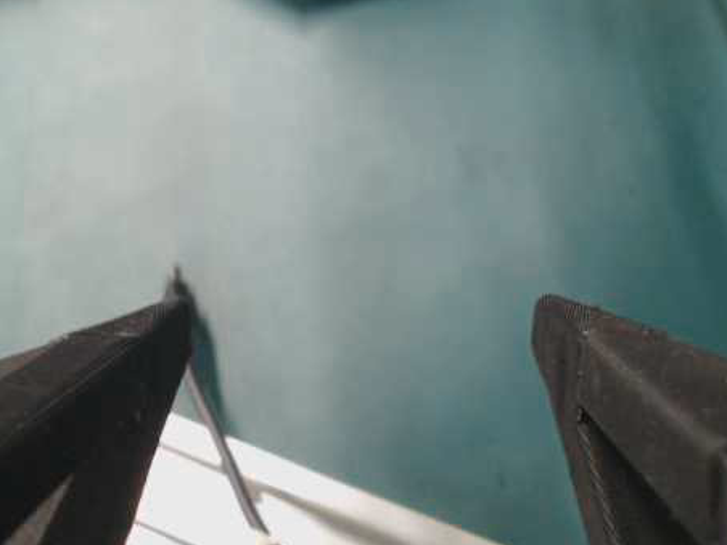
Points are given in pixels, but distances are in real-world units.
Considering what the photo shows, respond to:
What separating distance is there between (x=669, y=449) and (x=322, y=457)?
0.319m

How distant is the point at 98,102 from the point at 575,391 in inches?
17.07

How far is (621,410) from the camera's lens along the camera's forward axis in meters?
0.114

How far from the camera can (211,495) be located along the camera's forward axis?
0.382 m

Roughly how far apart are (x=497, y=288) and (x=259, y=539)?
144 millimetres

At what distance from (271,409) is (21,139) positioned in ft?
0.678

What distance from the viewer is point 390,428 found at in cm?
41.0

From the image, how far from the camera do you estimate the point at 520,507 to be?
0.385 meters

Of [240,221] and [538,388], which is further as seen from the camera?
[240,221]

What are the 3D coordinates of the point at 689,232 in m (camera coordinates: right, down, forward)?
(0.133, -0.016, 0.429)

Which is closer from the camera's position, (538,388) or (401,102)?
(538,388)

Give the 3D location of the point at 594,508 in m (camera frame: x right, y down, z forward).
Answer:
(0.030, 0.030, 0.135)

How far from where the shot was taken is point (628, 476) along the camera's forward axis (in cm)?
12.8

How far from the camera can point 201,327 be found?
450 mm

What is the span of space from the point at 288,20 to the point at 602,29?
155mm

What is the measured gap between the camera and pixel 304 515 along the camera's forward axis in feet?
1.207

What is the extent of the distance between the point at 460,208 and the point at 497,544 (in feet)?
0.485

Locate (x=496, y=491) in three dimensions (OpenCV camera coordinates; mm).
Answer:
(50, 82, 390)

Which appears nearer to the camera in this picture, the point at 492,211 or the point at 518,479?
the point at 518,479

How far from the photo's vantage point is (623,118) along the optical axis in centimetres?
46.3

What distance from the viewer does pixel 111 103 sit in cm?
52.3
